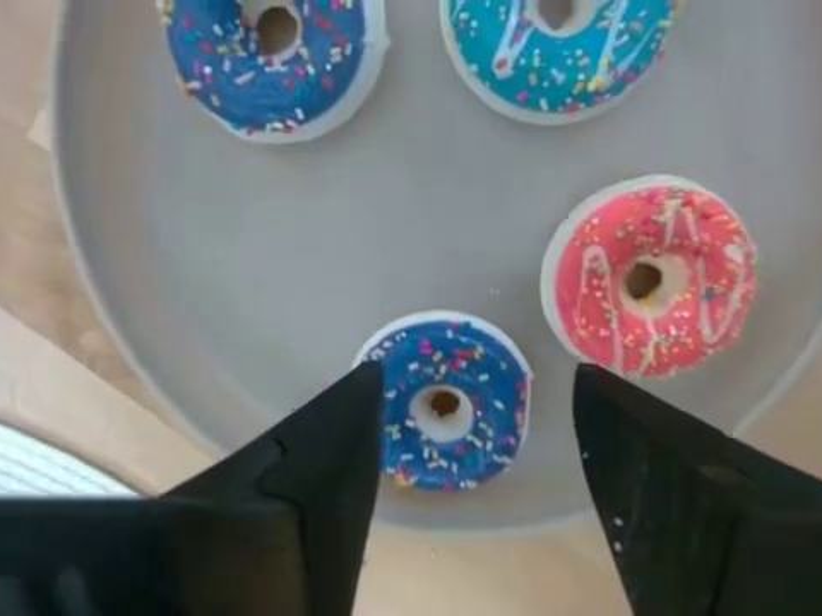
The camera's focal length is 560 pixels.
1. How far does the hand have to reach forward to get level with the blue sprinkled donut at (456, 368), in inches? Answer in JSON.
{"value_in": 1.1}
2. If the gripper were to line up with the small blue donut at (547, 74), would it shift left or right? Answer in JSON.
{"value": "right"}
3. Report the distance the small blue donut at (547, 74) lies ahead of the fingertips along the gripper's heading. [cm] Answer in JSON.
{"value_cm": 3.1}
